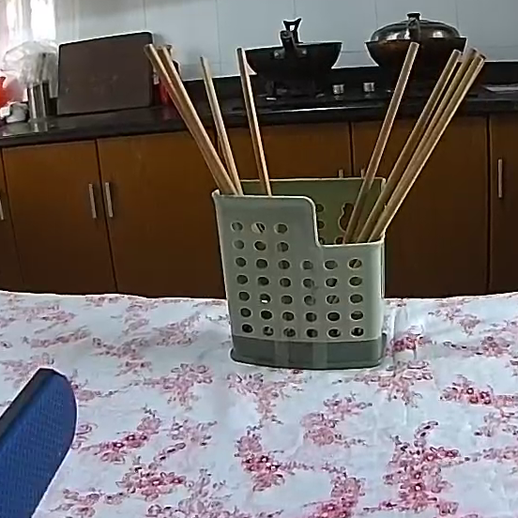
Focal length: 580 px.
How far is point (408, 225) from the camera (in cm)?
158.8
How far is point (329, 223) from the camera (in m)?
0.482
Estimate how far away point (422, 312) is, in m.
0.543
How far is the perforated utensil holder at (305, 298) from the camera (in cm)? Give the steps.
Real size ≈ 15.5 cm
Edges: (295, 179), (307, 368)
Size in the image = √((307 − 295)² + (368 − 179)²) = 189 px
Distance from the camera = focal length × real size ÷ size in the image = 580 × 15.5 ÷ 189 = 47.6 cm
